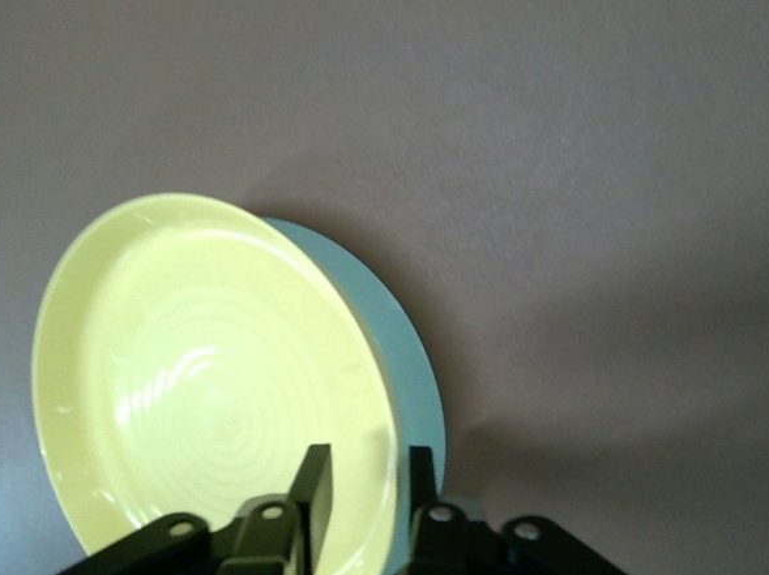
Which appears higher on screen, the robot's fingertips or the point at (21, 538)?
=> In the image, the robot's fingertips appear higher than the point at (21, 538).
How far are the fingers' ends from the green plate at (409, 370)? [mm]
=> About 45 mm.
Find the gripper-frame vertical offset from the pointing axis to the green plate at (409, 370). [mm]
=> Move the gripper 26 mm up.
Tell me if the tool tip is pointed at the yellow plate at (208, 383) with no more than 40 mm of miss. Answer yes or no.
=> No
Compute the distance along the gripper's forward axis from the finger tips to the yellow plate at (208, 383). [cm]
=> 7.6 cm more.
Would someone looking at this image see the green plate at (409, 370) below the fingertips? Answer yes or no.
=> No.
